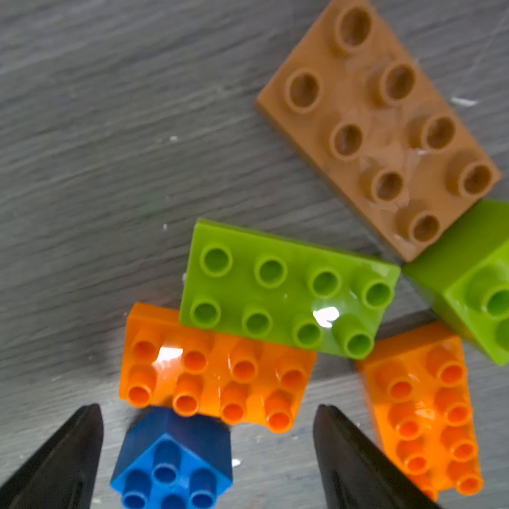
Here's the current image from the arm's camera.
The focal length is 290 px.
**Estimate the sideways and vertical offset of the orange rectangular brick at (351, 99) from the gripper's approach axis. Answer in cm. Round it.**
3 cm right; 9 cm up

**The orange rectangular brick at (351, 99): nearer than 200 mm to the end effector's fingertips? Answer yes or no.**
yes

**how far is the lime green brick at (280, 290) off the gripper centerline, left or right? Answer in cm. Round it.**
2 cm right

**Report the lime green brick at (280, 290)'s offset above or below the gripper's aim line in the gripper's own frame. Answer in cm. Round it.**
4 cm up

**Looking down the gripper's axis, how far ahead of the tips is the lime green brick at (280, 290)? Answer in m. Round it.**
0.01 m

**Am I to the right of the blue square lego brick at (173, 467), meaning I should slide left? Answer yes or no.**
yes

